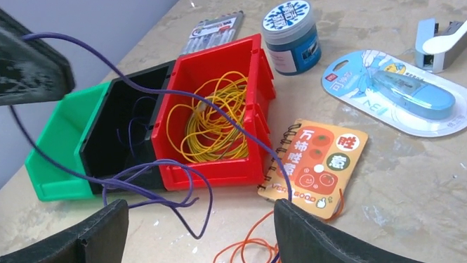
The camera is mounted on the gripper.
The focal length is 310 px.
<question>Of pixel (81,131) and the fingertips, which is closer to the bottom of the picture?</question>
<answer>the fingertips</answer>
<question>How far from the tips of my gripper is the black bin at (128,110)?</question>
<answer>14.4 inches</answer>
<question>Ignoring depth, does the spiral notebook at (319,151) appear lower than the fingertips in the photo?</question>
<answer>no</answer>
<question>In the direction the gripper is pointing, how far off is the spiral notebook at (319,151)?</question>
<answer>5.4 inches</answer>
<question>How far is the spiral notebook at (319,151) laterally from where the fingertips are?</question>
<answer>right by 4.8 inches</answer>
